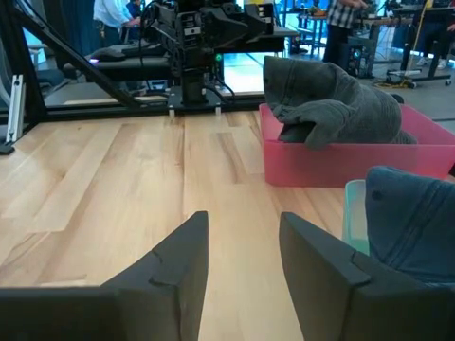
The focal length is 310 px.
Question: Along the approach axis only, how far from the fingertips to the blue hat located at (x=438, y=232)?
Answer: Looks like 9.8 cm.

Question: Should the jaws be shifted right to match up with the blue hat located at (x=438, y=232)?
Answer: yes

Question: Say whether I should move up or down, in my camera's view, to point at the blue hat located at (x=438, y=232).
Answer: In the picture, down.

